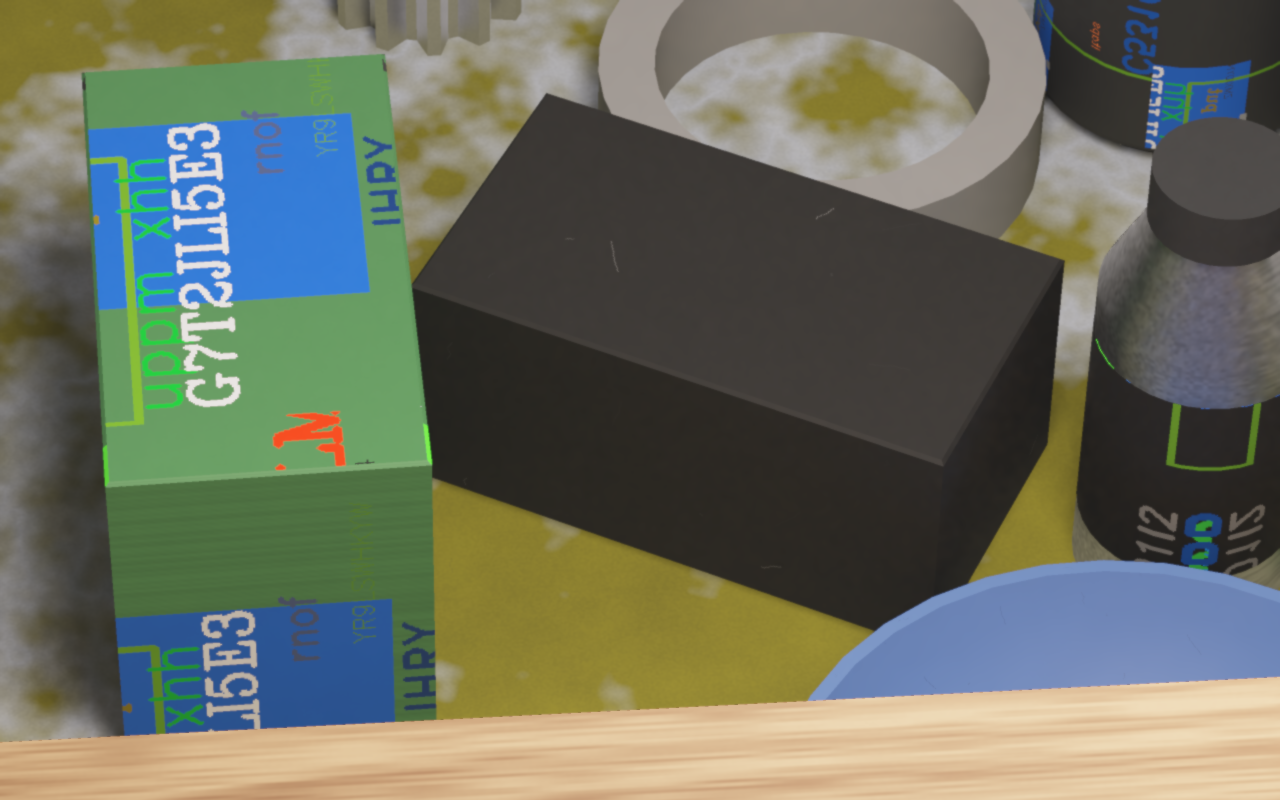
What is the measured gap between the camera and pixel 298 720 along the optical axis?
1161 millimetres

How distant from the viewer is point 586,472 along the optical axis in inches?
47.04

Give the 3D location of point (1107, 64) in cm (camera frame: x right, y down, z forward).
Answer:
(10.6, -7.6, 127.6)

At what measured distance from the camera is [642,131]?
121.3 centimetres

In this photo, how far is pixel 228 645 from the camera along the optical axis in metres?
1.142

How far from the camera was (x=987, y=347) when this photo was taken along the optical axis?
1168mm

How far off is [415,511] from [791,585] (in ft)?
0.345

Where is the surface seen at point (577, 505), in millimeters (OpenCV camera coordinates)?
(-13, 22, 1203)

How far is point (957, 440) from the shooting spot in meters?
1.150

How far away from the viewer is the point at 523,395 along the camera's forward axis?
1.187m

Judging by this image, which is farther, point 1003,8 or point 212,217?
point 1003,8

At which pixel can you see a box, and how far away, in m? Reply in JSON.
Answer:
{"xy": [735, 364], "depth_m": 1.164}

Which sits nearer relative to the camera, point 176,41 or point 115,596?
point 115,596

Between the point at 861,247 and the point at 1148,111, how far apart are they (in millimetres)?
119

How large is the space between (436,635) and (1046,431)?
142 millimetres

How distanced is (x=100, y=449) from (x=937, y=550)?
0.189 meters

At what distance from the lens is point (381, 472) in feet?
3.645

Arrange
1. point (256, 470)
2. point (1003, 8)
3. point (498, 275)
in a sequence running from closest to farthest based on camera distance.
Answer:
point (256, 470)
point (498, 275)
point (1003, 8)
